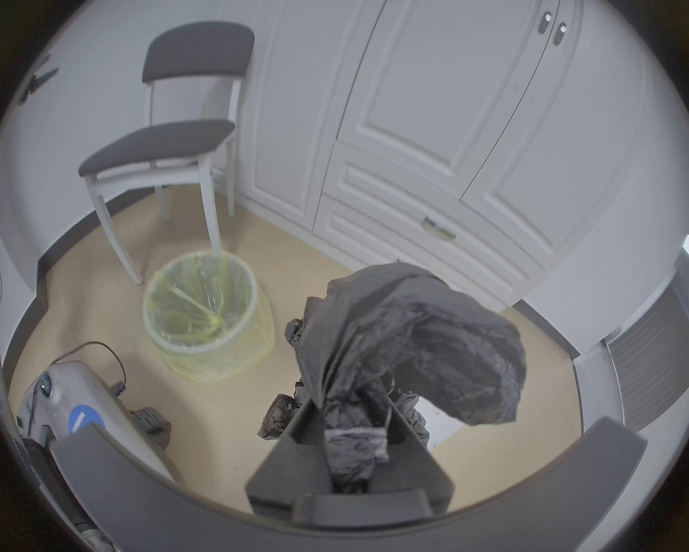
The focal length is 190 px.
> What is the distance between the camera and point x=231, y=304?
0.407 m.
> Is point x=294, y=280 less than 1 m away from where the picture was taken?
Yep.
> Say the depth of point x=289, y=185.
0.657 m.
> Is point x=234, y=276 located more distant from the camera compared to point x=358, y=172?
Nope.
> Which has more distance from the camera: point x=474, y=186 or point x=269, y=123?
Point x=269, y=123.
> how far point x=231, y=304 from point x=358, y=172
0.511 m.
